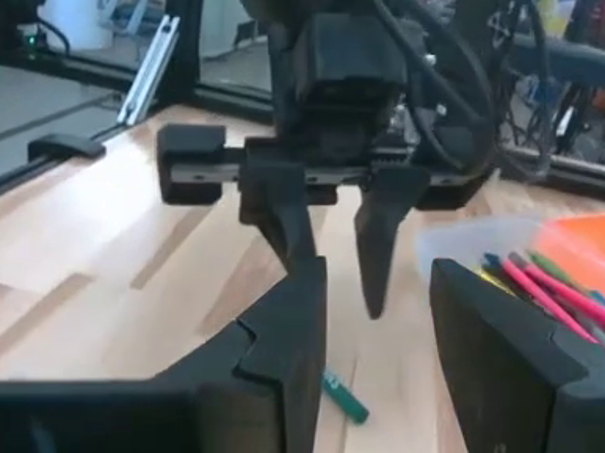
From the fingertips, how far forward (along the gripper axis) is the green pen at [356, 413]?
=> roughly 0.10 m
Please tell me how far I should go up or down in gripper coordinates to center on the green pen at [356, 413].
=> 0.13 m down
